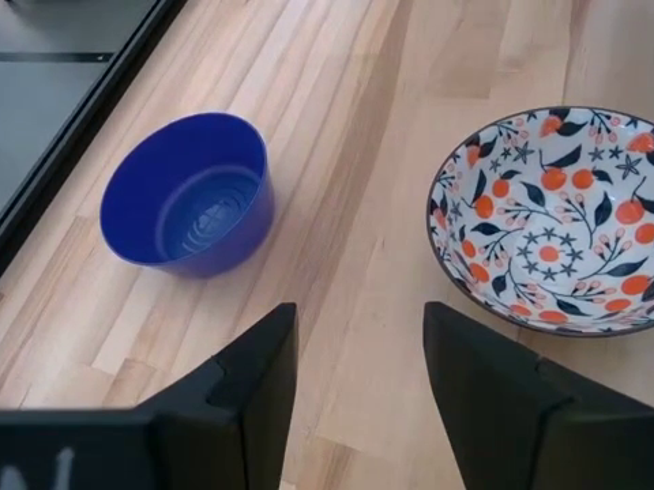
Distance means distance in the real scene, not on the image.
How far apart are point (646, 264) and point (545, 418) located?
192mm

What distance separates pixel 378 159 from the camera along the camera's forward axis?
0.31 metres

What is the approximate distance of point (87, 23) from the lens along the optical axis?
2.45m

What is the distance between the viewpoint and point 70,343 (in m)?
0.30

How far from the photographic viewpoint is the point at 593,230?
0.23 meters

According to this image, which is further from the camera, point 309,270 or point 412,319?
point 309,270

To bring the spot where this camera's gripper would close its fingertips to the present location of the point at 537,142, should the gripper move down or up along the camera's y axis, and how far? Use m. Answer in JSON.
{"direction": "up", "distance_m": 0.074}

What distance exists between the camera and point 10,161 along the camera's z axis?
6.572ft

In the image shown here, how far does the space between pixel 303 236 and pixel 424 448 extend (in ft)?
0.48

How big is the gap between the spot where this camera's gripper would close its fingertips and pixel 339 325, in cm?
14.9

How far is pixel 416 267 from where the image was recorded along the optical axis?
26.1 cm

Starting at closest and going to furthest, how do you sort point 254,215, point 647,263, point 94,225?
1. point 647,263
2. point 254,215
3. point 94,225

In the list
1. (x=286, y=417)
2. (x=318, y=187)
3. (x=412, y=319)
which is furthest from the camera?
(x=318, y=187)

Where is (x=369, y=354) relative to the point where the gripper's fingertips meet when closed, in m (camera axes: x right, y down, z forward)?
(0.014, 0.040, 0.134)

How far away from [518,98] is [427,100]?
0.202 feet

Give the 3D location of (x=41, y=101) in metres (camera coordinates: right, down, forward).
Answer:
(-1.427, -0.718, 2.183)

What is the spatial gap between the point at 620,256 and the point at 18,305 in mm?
401

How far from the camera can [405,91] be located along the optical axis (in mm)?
333

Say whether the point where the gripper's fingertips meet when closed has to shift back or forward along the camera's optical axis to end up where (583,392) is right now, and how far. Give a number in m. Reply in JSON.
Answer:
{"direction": "back", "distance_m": 0.048}

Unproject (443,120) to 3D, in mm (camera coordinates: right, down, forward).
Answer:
(81, -87, 310)

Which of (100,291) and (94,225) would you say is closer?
(100,291)

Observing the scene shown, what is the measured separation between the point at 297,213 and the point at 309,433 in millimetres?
142

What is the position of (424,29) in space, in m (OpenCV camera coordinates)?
(0.080, -0.177, 0.362)

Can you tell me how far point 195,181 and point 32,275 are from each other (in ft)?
0.49

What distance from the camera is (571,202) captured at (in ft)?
0.78

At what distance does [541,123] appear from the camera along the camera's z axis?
0.23 metres

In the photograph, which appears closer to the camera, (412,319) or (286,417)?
(286,417)
